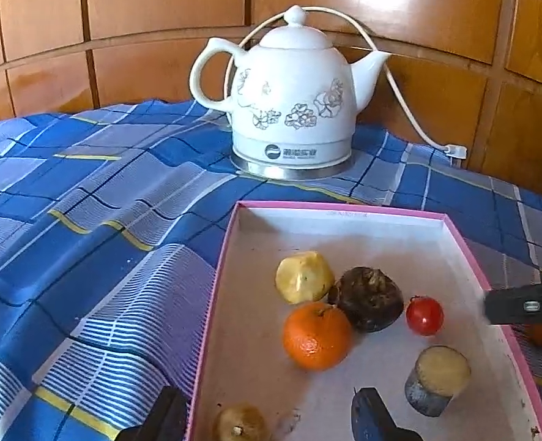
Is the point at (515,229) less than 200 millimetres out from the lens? no
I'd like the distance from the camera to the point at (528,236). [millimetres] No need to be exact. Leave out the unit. 364
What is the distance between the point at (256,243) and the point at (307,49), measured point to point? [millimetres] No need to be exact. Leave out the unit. 230
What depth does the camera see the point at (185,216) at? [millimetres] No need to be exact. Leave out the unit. 337
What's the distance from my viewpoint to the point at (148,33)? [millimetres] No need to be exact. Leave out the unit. 642
